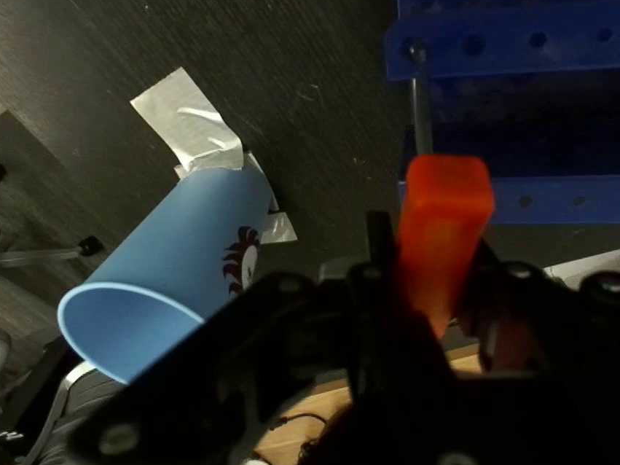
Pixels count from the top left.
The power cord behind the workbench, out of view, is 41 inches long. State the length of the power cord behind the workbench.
41 inches
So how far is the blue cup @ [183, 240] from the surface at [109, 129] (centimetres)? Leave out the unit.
14.7
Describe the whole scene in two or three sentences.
A dark gripper holds a screwdriver-like tool with an orange handle and a metal shaft, its tip at a blue rack with holes along its edges. To the left, a light blue cup with a dark red and white logo lies on its side on a dark wood-grain surface, with pieces of silvery tape at its base. Some light wood and a dark cable show at the bottom of the view.
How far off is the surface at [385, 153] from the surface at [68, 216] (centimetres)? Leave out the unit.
209.8
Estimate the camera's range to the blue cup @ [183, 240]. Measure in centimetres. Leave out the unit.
29.3
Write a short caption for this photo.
A robot gripper holds an orange-handled tool at a blue rack, beside a light blue cup on its side.
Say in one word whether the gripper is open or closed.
Closed
